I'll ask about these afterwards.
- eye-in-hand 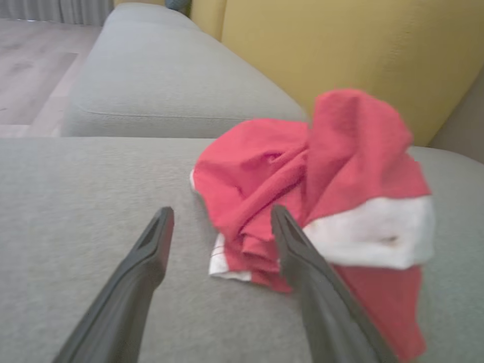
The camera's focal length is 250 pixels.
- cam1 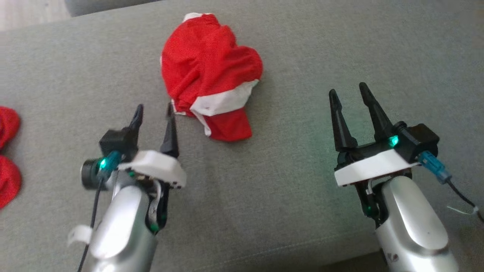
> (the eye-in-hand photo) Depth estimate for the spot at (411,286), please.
Roughly 5.3 inches.
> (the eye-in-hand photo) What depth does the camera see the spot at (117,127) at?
Roughly 17.0 inches.
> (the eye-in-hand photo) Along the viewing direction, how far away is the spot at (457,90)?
Roughly 23.4 inches.
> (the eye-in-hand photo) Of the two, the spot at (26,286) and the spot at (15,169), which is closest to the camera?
The spot at (26,286).
